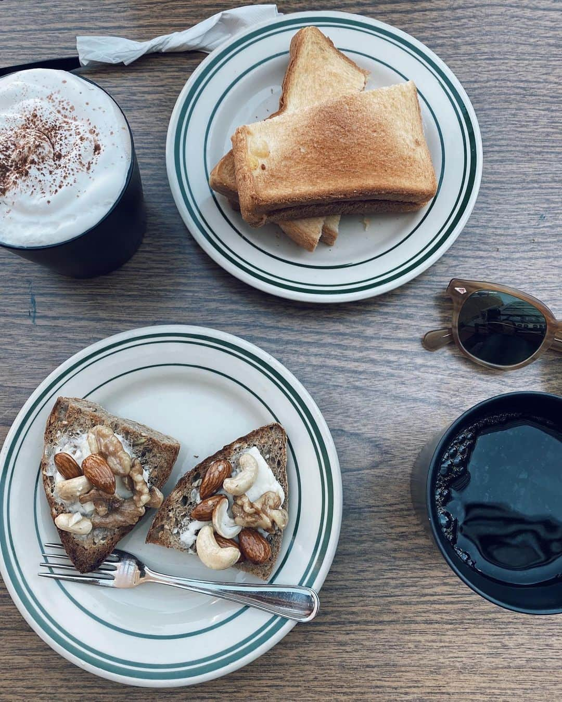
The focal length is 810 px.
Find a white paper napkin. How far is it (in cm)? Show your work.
Position in the image: (176, 40)
Endpoints: (78, 57), (279, 13)
Span in the image = √((279 − 78)² + (57 − 13)²) = 206 px
Actual span ≈ 12.0 cm
Depth = focal length × actual span ÷ span in the image = 810 × 12.0 ÷ 206 = 47.2 cm
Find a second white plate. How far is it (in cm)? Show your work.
Position in the image: (359, 239)
Endpoints: (168, 127), (475, 197)
Span in the image = √((475 − 168)² + (197 − 127)²) = 315 px
Actual span ≈ 17.8 cm
Depth = focal length × actual span ÷ span in the image = 810 × 17.8 ÷ 315 = 45.8 cm
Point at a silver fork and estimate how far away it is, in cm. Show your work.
Position in the image: (232, 592)
Endpoints: (40, 564), (318, 607)
Span in the image = √((318 − 40)² + (607 − 564)²) = 281 px
Actual span ≈ 14.6 cm
Depth = focal length × actual span ÷ span in the image = 810 × 14.6 ÷ 281 = 42.1 cm
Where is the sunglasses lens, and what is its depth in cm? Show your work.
Position in the image: (500, 328)
Endpoints: (459, 316), (544, 339)
Span in the image = √((544 − 459)² + (339 − 316)²) = 88 px
Actual span ≈ 5.0 cm
Depth = focal length × actual span ÷ span in the image = 810 × 5.0 ÷ 88 = 46.0 cm
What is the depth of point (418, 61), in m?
0.47
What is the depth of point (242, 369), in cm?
43.7
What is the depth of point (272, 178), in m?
0.45
